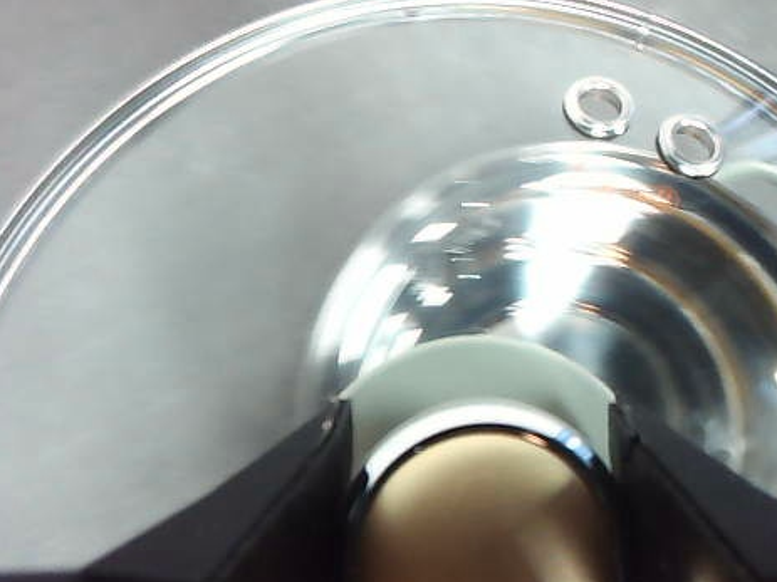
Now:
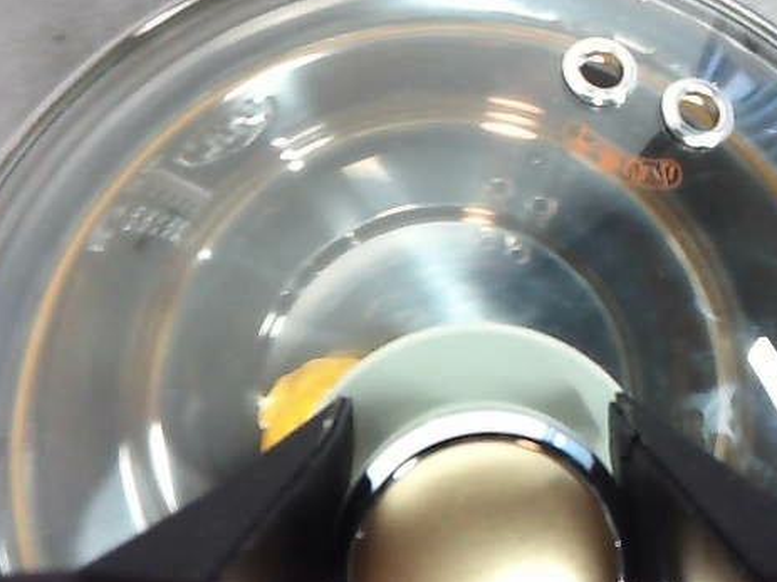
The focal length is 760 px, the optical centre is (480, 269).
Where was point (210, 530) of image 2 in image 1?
on the gripper
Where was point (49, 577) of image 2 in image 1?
on the gripper
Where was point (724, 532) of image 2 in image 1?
on the gripper
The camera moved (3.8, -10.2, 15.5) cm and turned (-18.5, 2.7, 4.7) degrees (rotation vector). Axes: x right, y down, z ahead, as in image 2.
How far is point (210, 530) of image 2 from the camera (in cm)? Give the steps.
Match in image 1: it moves with the camera, so can't triangulate
Estimated depth ≈ 9.0 cm
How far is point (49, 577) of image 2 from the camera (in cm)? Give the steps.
Match in image 1: it moves with the camera, so can't triangulate
Estimated depth ≈ 6.7 cm
